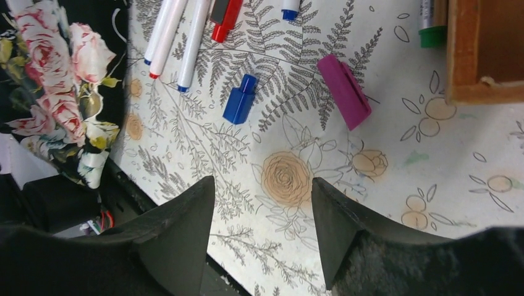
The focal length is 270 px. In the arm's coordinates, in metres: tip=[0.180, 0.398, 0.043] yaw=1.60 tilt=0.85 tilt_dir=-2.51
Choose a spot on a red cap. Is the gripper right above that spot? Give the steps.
Red cap: pixel (220, 30)
Where the gripper would land: (293, 166)
Offset right in the image ≈ -0.050 m
Offset up in the image ≈ 0.090 m
Image right, in the arm's axes = (cos(yaw), sin(yaw)) = (cos(1.60), sin(1.60)) = (-0.029, 1.000)
Image up, in the arm's axes = (-sin(yaw), cos(yaw)) = (-1.000, -0.029)
Move = offset right × image right + offset up × image up = -0.050 × (-0.029, 1.000) + 0.090 × (-1.000, -0.029) = (-0.089, -0.053) m
New position = tip + move = (0.180, 0.398) + (-0.089, -0.053) = (0.091, 0.345) m
Distance to move = √((-0.089)² + (-0.053)²) = 0.104 m
Lined up (within 0.02 m)? 0.104 ≥ 0.02, so no
